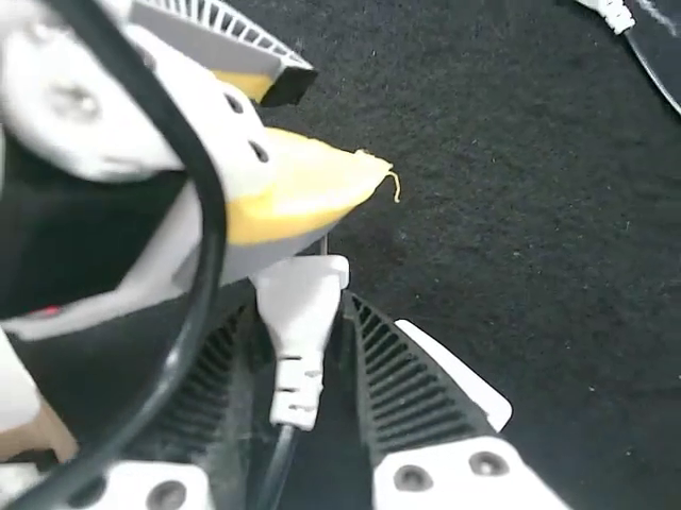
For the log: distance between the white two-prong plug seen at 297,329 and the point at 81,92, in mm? 69
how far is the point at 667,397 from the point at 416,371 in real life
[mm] 144
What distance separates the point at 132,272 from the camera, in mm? 78
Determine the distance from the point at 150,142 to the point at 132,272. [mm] 23
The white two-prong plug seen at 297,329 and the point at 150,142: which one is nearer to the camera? point at 150,142
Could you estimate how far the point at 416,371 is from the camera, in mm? 97
